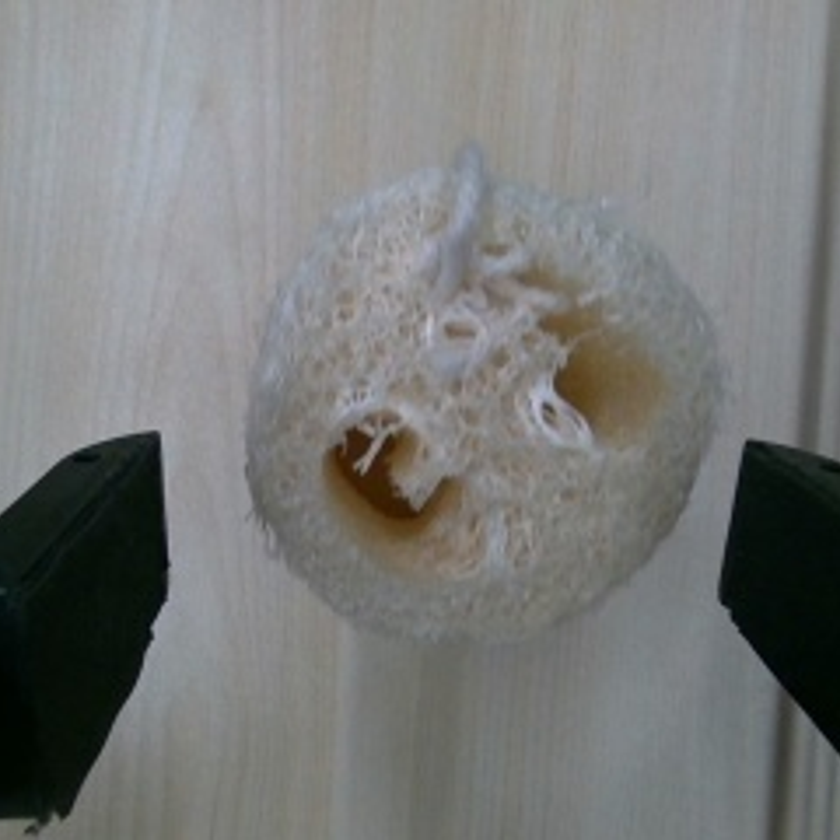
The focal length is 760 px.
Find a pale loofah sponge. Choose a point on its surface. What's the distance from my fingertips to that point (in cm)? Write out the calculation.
Where the fingertips would meet: pixel (429, 463), depth ≈ 11.2 cm
Pale loofah sponge: pixel (488, 376), depth ≈ 9.3 cm
Forward = object depth − fingertip depth = 9.3 − 11.2 = -1.9 cm
Right of the fingertips ≈ 0.6 cm
Down from the fingertips ≈ -1.2 cm
Distance = √(forward² + right² + down²) = √((-1.9)² + 0.6² + (-1.2)²) = 2.3 cm
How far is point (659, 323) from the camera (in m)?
0.090
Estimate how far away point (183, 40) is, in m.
0.175
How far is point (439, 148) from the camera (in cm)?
17.3
